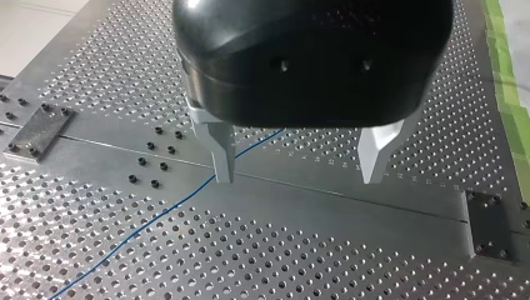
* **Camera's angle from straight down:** 40°
